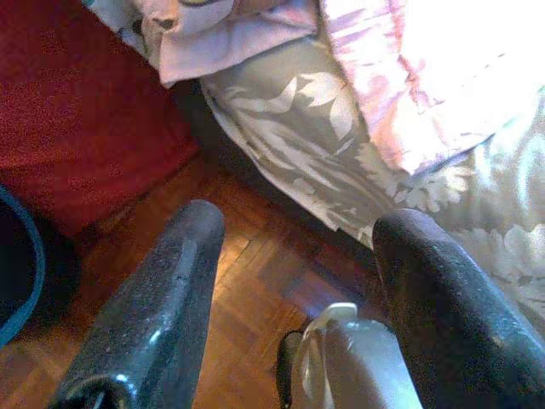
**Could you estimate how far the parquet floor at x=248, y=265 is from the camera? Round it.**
About 67 centimeters.

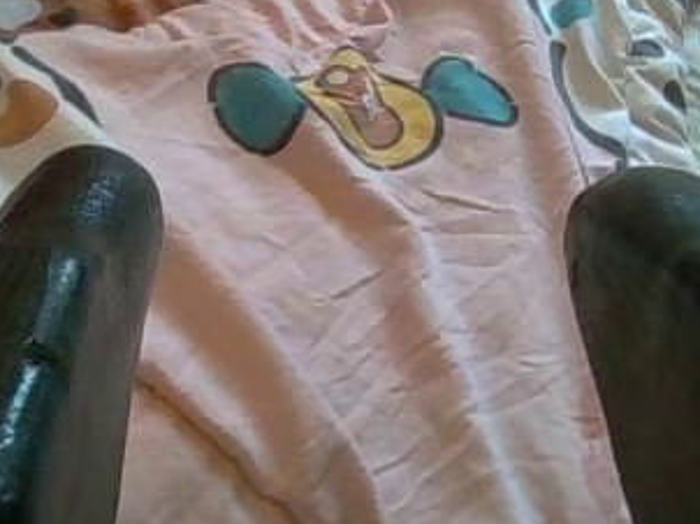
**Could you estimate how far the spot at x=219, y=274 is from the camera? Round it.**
About 31 centimeters.

